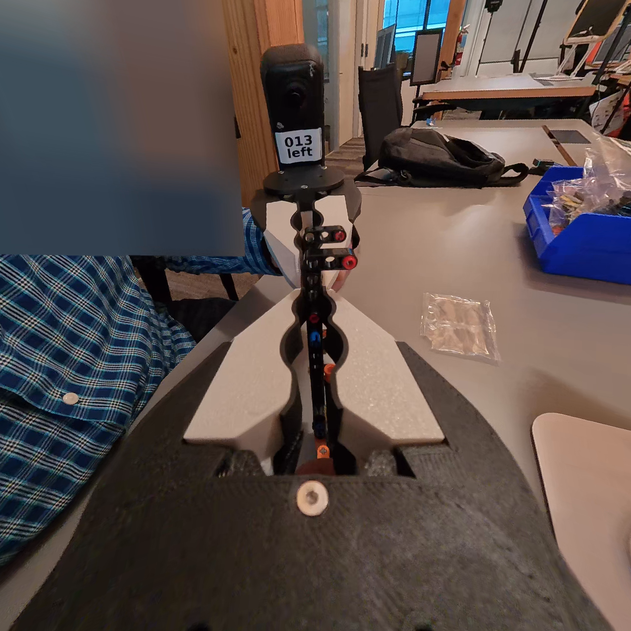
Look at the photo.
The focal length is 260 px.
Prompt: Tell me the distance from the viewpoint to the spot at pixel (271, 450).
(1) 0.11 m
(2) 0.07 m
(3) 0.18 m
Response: (2)

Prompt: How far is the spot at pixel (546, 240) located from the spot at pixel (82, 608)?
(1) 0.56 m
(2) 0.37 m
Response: (1)

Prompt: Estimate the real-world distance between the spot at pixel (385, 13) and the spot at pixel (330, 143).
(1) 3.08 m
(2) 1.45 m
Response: (1)

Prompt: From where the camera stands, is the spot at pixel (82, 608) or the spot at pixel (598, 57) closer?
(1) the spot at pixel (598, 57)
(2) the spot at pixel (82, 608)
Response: (2)

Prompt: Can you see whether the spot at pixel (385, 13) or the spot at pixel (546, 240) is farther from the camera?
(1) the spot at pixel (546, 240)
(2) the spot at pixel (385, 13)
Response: (2)

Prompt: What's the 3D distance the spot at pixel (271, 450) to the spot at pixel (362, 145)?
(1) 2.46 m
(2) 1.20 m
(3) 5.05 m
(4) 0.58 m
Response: (3)

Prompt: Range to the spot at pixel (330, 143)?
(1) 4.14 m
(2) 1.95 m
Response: (1)

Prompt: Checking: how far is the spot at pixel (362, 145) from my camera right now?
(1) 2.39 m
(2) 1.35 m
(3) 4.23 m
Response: (3)

